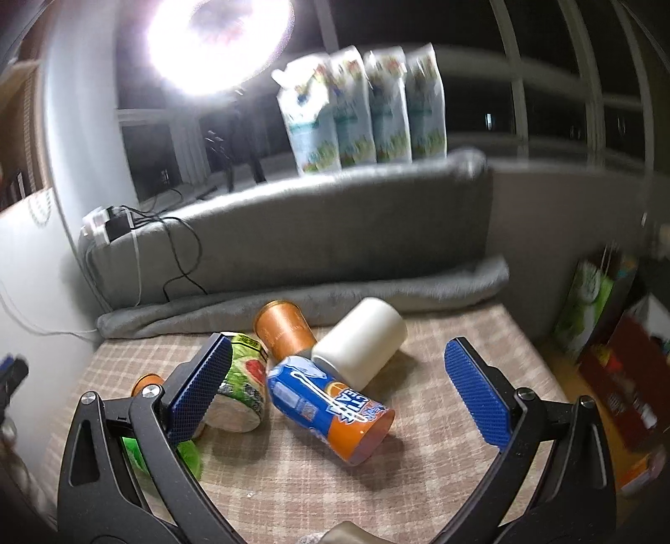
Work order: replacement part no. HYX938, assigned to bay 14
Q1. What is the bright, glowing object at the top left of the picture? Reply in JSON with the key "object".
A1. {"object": "lamp"}

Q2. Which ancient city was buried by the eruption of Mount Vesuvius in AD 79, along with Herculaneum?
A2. Pompeii

Q3. Please report the distance between the lens and the surface at (470,175). Use a full sentence.
A3. The z-distance from the camera to the surface at (470,175) is 32.7 cm.

Q4. The green-red cup at pixel (243,393) — depth? Use a full sentence.
A4. The green-red cup at pixel (243,393) sits 21.8 cm from the camera.

Q5. How much farther than the white cup at pixel (362,341) is the surface at (300,211) from the camera? Use a full sentence.
A5. The range offset of the surface at (300,211) beyond the white cup at pixel (362,341) is 9.9 cm.

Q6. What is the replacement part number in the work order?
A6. HYX938

Q7. Based on this photo, what's the distance between the blue-orange cup at pixel (331,406) and the green-red cup at pixel (243,393)? Use a full sentence.
A7. Measured point to point, the blue-orange cup at pixel (331,406) and the green-red cup at pixel (243,393) are 8.9 cm apart.

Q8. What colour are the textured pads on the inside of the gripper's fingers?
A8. Blue

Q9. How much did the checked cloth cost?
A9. I can't tell the cloth's price from a photo.

